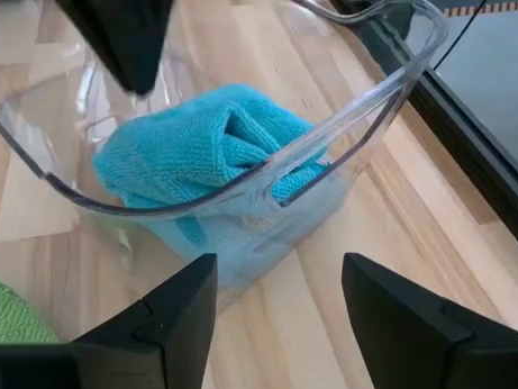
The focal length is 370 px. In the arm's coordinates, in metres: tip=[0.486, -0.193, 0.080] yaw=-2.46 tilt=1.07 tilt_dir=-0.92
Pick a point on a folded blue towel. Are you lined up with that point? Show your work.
Folded blue towel: at (215, 152)
Going straight down, the gripper lands at: (265, 356)
Error right in the image ≈ -0.026 m
Error up in the image ≈ 0.056 m
Image right, in the arm's axes = (cos(yaw), sin(yaw)) = (cos(-2.46), sin(-2.46)) = (-0.777, -0.630)
Image up, in the arm's axes = (-sin(yaw), cos(yaw)) = (0.630, -0.777)
Move = error right × image right + error up × image up = -0.026 × (-0.777, -0.630) + 0.056 × (0.630, -0.777) = (0.055, -0.027) m
New position = tip + move = (0.486, -0.193) + (0.055, -0.027) = (0.541, -0.220) m
Length of the move = √(0.055² + (-0.027)²) = 0.061 m
Lined up (within 0.02 m)? 0.061 ≥ 0.02, so no
